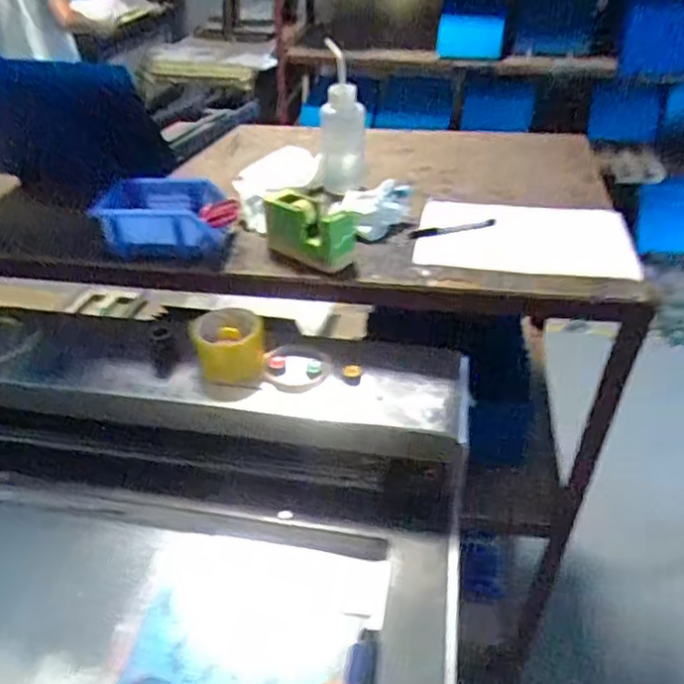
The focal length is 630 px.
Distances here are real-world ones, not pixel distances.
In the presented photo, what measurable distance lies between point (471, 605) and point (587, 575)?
70.1cm

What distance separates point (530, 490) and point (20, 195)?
1005 millimetres

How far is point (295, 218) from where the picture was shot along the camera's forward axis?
0.846 meters

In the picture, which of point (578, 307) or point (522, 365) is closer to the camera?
point (578, 307)

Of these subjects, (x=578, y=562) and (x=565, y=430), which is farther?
(x=578, y=562)

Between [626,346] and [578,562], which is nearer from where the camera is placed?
[626,346]

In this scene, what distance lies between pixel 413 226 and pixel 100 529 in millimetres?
609

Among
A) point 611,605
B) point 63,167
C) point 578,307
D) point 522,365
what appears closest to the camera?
point 578,307

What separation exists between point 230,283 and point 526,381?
459mm

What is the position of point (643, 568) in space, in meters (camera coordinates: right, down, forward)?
(0.839, 0.629, 1.770)

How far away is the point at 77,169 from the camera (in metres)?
1.022

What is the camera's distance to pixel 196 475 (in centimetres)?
87.3

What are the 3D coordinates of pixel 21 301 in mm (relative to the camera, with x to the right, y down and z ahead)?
(-838, -105, 1616)

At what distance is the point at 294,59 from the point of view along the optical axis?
2577mm

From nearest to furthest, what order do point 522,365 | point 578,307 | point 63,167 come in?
point 578,307 < point 522,365 < point 63,167

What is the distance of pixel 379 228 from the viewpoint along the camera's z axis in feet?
3.047

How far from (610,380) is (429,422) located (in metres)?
0.344

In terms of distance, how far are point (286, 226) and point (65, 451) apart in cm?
44.6

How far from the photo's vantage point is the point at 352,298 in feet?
2.824

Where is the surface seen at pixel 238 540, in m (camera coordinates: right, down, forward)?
(-0.128, 0.245, 0.772)

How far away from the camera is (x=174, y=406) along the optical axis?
2.617 ft

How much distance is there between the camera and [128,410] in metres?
0.819

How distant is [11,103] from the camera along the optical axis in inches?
37.29
